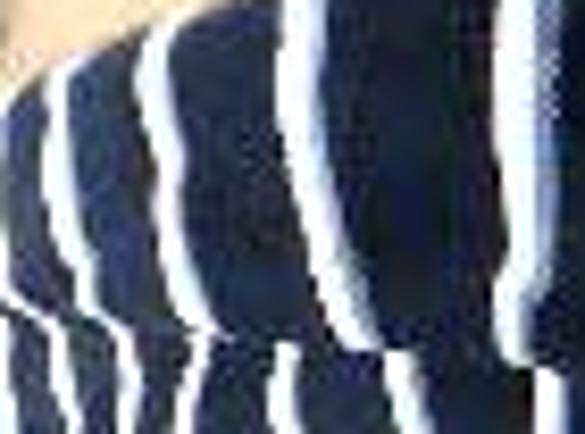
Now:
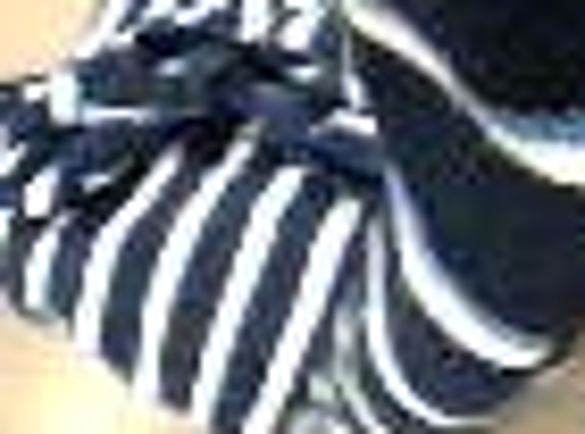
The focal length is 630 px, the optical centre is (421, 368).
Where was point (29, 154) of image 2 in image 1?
moved
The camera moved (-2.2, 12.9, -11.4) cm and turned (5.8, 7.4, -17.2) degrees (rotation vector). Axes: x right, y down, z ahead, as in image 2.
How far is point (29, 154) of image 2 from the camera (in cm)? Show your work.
In image 1: it moved, so can't triangulate
Depth ≈ 22.2 cm
